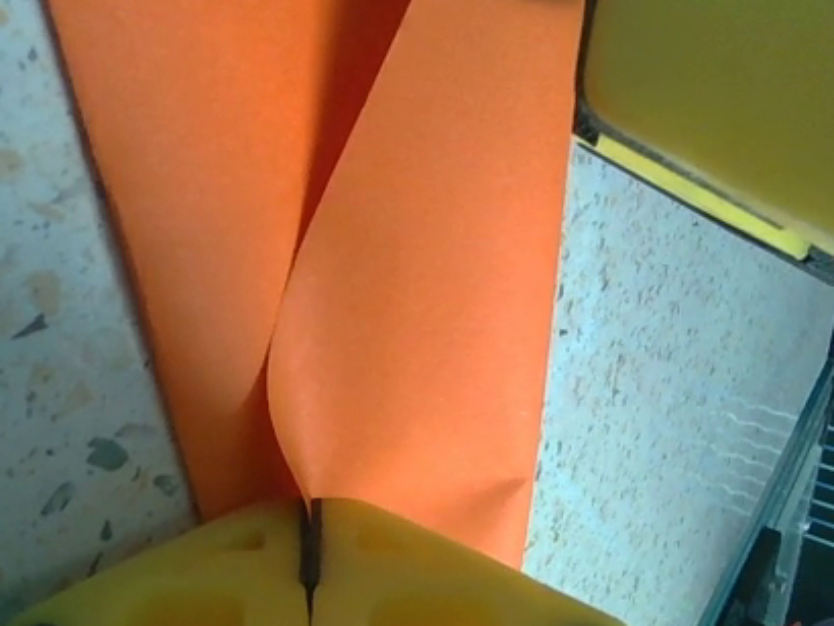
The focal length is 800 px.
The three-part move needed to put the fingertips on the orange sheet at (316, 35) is 0.000 metres right, 0.056 metres up and 0.014 metres forward.
